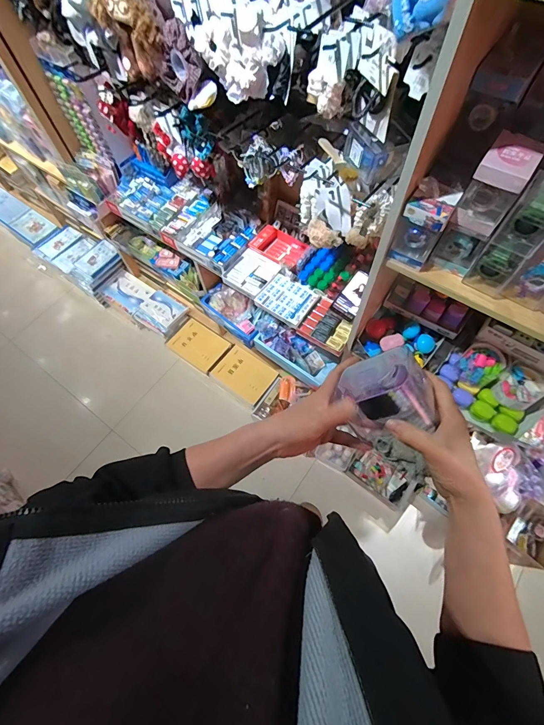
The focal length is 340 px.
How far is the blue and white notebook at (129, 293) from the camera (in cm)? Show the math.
Endpoints: (102, 293), (155, 290)
Physical size ≈ 27.3 cm
Size in the image = sqrt((155 - 102)^2 + (293 - 290)^2) = 53 px
Depth = focal length * physical size / size in the image = 340 * 27.3 / 53 = 175.1 cm
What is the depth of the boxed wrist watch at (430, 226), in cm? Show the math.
Endpoints: (455, 192), (415, 268)
Physical size ≈ 14.1 cm
Size in the image = sqrt((455 - 415)^2 + (268 - 192)^2) = 86 px
Depth = focal length * physical size / size in the image = 340 * 14.1 / 86 = 55.7 cm
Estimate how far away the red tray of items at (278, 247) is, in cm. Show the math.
Endpoints: (257, 234), (302, 258)
Physical size ≈ 16.4 cm
Size in the image = sqrt((302 - 257)^2 + (258 - 234)^2) = 51 px
Depth = focal length * physical size / size in the image = 340 * 16.4 / 51 = 109.3 cm
